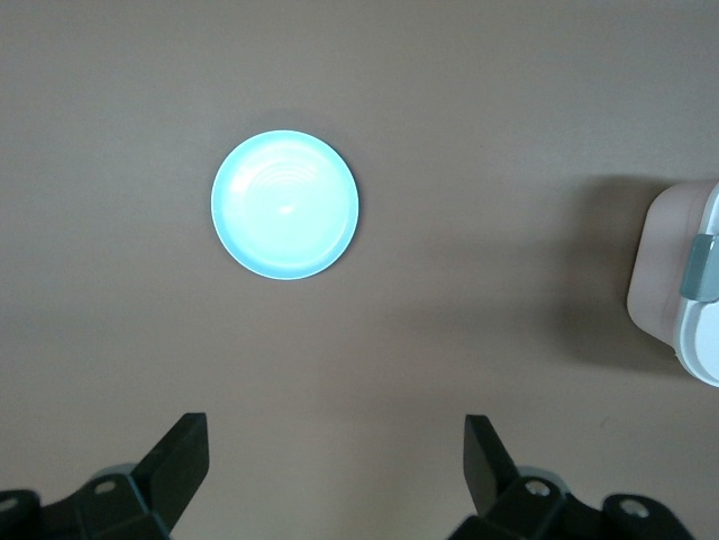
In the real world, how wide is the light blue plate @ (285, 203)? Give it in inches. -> 7.4 in
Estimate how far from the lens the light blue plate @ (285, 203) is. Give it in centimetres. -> 55.9 cm
